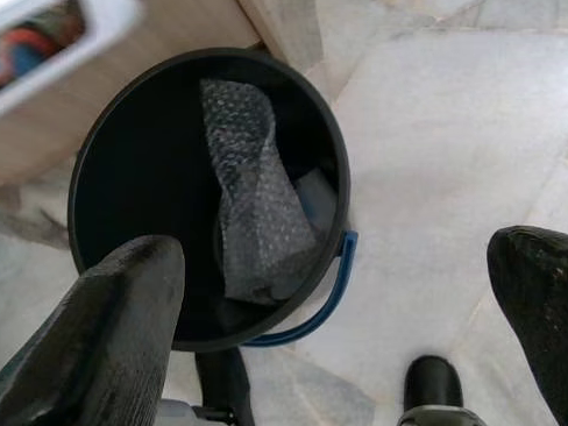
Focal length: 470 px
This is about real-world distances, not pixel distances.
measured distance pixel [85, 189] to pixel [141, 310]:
447 millimetres
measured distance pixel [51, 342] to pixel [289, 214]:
413 millimetres
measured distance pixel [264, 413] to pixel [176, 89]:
448 millimetres
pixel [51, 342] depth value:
61 millimetres
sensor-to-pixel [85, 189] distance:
482 millimetres
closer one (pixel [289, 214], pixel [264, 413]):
Pixel [289, 214]
